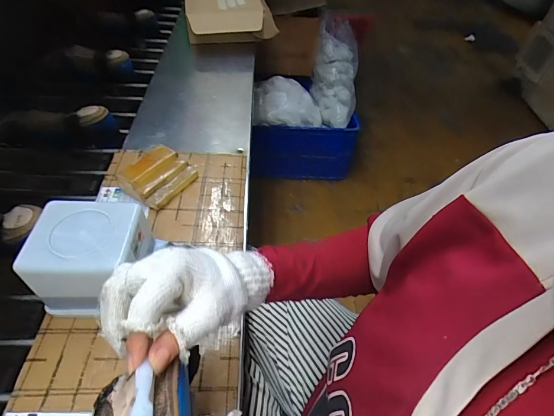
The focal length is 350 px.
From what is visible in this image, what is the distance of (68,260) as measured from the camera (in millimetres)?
351

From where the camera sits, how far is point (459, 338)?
0.580 feet

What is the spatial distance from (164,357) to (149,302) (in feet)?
0.127

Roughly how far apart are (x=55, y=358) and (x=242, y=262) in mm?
260

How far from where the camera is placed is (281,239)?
5.254 feet

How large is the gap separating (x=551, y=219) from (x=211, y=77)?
2.847 ft

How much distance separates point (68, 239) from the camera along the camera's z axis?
1.216 ft

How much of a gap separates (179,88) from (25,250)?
0.573 meters

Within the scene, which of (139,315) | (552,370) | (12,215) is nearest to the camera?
(552,370)

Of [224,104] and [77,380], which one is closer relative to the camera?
[77,380]

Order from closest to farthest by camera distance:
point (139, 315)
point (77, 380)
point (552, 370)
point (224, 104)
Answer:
point (552, 370) → point (139, 315) → point (77, 380) → point (224, 104)

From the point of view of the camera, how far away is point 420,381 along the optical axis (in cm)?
18.2

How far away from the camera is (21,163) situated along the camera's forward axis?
2.891ft

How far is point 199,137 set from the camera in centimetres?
68.3

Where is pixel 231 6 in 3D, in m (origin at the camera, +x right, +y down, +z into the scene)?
(-0.118, -0.520, 0.895)

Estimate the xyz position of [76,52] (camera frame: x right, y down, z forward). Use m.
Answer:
(-0.493, -0.383, 0.848)

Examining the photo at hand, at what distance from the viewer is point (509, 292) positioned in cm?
17.2

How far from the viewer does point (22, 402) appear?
1.160 feet

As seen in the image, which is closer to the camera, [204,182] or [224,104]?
[204,182]

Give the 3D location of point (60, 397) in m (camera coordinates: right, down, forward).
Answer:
(-0.226, 0.198, 0.358)

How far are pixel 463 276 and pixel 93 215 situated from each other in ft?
1.215

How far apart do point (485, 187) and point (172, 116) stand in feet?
2.058

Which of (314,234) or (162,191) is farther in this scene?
(314,234)
